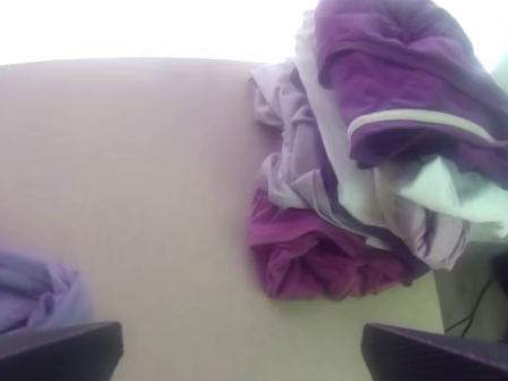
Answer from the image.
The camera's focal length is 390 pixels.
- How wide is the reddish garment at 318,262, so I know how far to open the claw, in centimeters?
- 7.4 centimeters
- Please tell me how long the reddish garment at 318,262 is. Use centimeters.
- 14.2 centimeters
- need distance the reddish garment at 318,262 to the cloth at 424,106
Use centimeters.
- 17.6 centimeters
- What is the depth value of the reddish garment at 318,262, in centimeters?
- 37.0 centimeters
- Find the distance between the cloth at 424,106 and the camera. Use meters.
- 0.265 meters
